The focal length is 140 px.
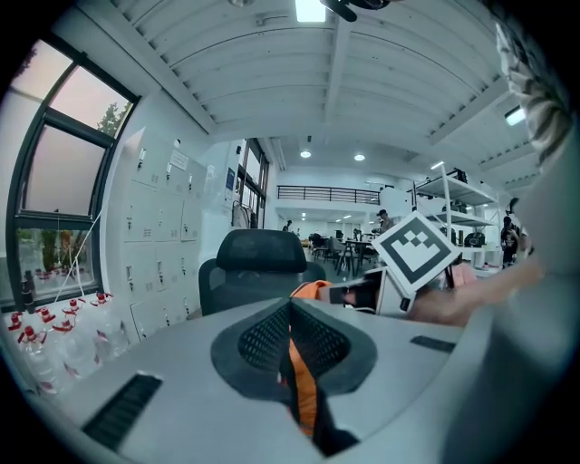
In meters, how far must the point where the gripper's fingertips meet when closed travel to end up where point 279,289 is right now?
0.48

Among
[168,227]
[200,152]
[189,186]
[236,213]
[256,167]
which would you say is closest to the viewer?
[168,227]

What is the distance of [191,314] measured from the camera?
1276 millimetres

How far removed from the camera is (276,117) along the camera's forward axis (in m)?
1.77

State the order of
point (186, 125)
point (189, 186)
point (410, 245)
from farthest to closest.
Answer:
1. point (186, 125)
2. point (189, 186)
3. point (410, 245)

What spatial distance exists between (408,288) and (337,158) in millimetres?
6153

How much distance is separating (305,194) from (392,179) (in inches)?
159.56

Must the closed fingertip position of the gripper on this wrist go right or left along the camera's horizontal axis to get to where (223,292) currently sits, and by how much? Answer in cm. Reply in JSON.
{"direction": "left", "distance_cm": 28.2}

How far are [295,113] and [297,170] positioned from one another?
3.64 meters

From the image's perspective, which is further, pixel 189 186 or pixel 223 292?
pixel 189 186

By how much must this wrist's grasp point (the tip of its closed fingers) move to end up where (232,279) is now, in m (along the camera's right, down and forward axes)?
(-0.249, 0.147, 0.418)

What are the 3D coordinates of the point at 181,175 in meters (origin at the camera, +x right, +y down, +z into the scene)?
(-1.098, -0.568, 1.118)

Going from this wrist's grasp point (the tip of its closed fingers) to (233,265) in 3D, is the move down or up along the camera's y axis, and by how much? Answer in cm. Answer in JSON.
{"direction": "down", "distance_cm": 8.7}

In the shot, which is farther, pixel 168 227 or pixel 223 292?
pixel 168 227

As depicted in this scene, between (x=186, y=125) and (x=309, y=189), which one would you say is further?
(x=309, y=189)

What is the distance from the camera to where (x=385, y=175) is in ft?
16.62

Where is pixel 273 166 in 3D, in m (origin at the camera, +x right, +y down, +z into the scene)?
(-0.702, -2.673, 5.285)

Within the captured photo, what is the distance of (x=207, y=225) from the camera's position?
1.63 m

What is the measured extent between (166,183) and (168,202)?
0.575 ft

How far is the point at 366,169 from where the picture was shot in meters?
5.09

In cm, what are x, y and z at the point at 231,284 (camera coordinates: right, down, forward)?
(-24.3, 21.9, 52.2)

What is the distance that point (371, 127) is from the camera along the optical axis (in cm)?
165.7

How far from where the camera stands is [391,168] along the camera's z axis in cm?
484.8

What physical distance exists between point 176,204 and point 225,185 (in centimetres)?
167.6

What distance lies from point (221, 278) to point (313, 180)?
540.0 centimetres

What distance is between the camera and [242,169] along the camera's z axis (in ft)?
12.39
